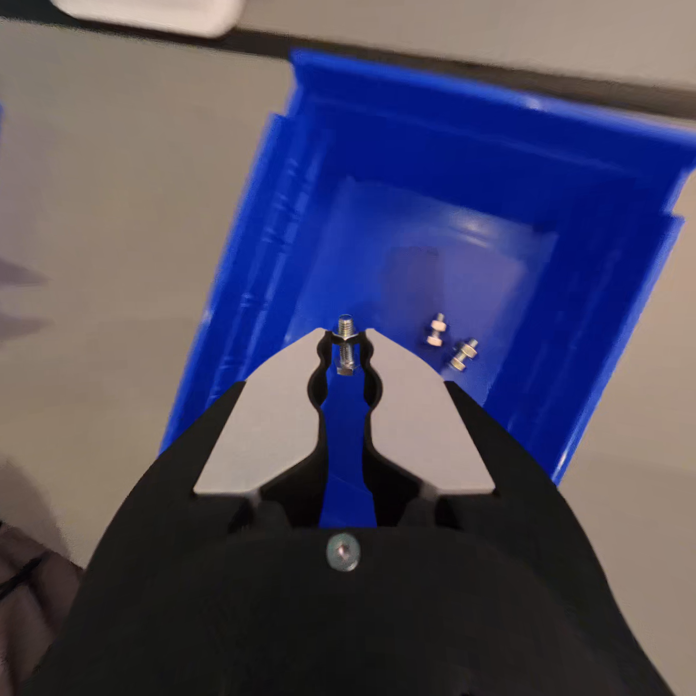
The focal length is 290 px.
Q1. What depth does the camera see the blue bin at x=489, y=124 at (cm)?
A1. Roughly 15.9 cm.

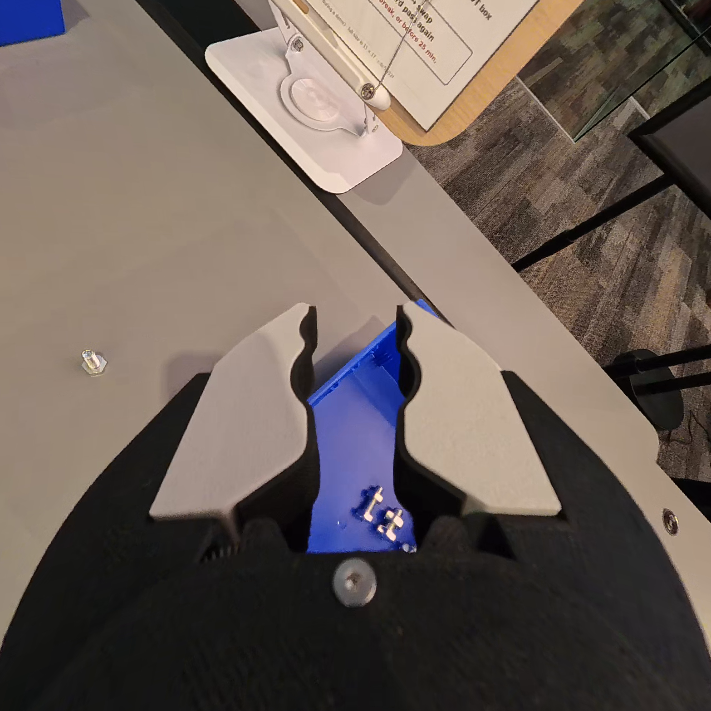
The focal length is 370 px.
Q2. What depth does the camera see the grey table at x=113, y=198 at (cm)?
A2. Roughly 31.7 cm.

